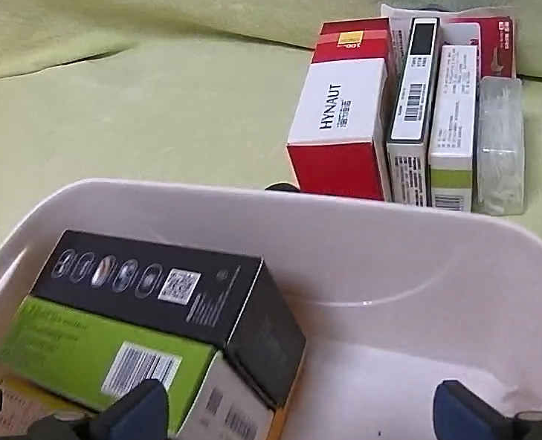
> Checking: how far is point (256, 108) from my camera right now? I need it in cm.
Approximately 50.0 cm.
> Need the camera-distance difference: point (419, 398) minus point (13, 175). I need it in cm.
Approximately -28.7 cm.
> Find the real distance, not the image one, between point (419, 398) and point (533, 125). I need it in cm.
Approximately 23.8 cm.
